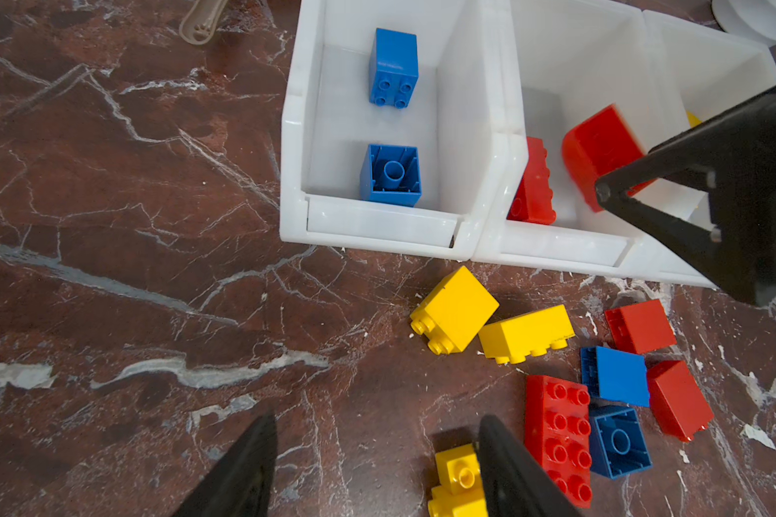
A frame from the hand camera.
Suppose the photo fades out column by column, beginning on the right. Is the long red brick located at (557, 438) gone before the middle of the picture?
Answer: yes
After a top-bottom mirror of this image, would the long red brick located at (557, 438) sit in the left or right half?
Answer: right
